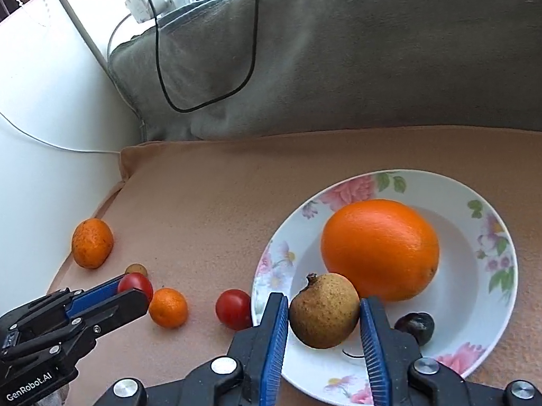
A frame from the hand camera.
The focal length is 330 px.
(1) Does the brown speckled fruit at pixel 324,316 miss out on being the more distant of it and the mandarin at pixel 168,307 from the lens?
Solution: yes
(2) To approach the mandarin at pixel 168,307 from the side facing the brown speckled fruit at pixel 324,316, do I come in from the right or left, in the camera view?
Solution: right
(3) If the brown speckled fruit at pixel 324,316 were turned to face the mandarin at pixel 168,307, would it be facing to the right or left in the photo?
Solution: left
(4) Would it be a mistake to say the mandarin at pixel 168,307 is farther from the camera than the brown speckled fruit at pixel 324,316?
Solution: no
